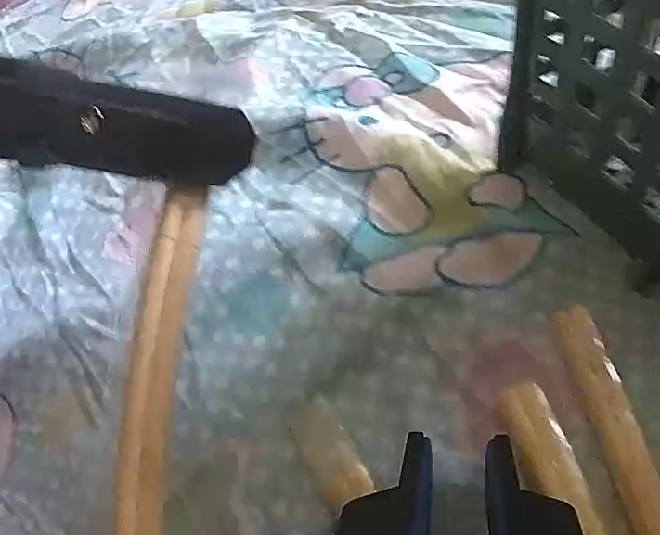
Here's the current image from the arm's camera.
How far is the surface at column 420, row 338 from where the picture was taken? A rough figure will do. About 14 centimetres.
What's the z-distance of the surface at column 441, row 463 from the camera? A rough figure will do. About 13 centimetres.
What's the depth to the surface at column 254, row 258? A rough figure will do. About 17 centimetres.
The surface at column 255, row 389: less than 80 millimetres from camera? No.
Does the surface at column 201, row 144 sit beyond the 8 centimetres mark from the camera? Yes.
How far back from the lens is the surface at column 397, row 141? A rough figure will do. About 18 centimetres.
